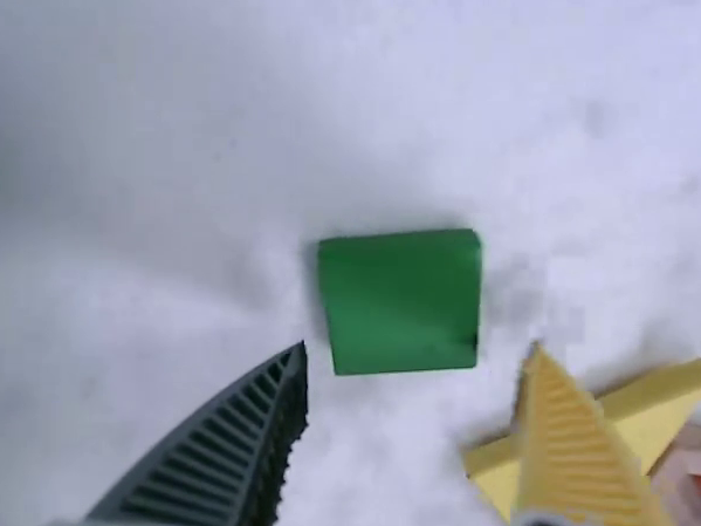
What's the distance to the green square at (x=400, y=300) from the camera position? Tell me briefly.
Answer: Roughly 0.122 meters from the viewpoint.
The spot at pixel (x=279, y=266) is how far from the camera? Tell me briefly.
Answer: Roughly 0.128 meters from the viewpoint.
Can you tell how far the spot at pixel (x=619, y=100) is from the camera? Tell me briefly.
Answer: The depth is 0.109 meters.
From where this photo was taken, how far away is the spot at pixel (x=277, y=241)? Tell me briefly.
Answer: About 0.125 meters from the camera.
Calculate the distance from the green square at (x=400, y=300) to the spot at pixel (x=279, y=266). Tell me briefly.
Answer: Around 0.031 meters, point to point.
